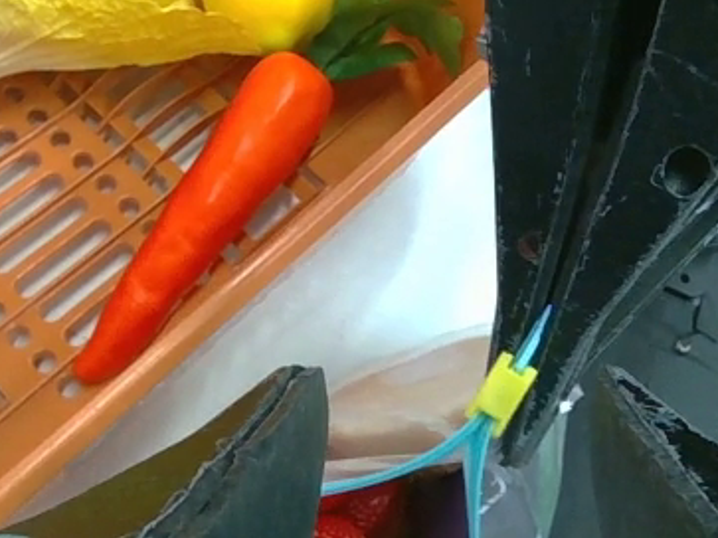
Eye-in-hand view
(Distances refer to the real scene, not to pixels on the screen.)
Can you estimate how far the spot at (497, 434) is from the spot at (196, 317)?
I get 0.130 m.
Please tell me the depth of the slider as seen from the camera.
0.159 m.
